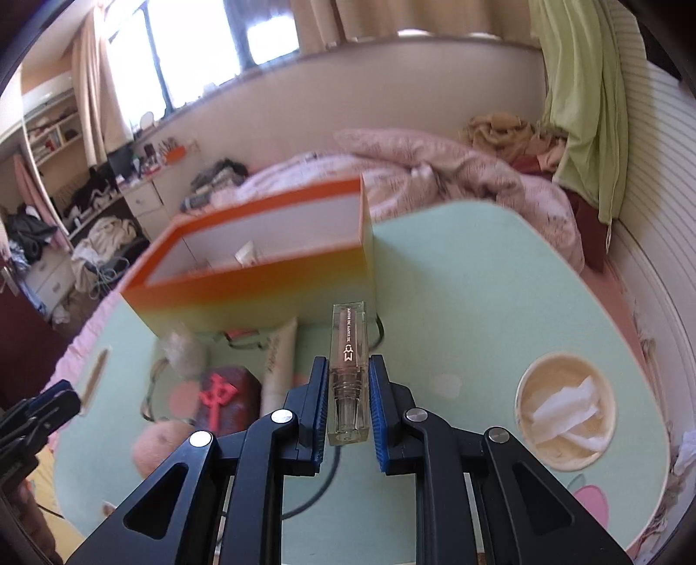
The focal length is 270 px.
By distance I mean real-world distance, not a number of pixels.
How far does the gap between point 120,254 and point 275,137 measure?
1.197 m

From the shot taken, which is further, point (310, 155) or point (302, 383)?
point (310, 155)

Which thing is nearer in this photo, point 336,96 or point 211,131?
point 336,96

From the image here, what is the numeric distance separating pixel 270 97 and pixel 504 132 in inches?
42.16

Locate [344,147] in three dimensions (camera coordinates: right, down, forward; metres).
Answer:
(-0.008, -0.307, 0.498)

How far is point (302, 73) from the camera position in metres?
0.905

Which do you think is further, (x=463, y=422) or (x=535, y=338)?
(x=535, y=338)

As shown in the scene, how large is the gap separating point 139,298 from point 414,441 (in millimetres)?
252

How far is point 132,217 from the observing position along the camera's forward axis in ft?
4.303

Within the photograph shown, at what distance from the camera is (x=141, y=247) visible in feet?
4.353

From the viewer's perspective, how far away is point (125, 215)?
1.333 metres

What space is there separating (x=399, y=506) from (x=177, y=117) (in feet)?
6.355

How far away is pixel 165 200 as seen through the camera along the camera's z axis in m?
1.161

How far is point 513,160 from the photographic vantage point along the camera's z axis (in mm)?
658

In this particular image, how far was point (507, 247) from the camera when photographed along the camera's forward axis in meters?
0.225

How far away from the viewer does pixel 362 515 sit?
103 mm

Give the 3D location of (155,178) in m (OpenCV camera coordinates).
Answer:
(-1.037, -0.627, 1.063)

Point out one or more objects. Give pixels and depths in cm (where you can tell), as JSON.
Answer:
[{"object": "orange box", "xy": [261, 278], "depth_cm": 17.2}, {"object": "clear rectangular perfume bottle", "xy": [348, 365]}, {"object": "cream tube", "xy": [281, 357], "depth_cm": 17.0}]
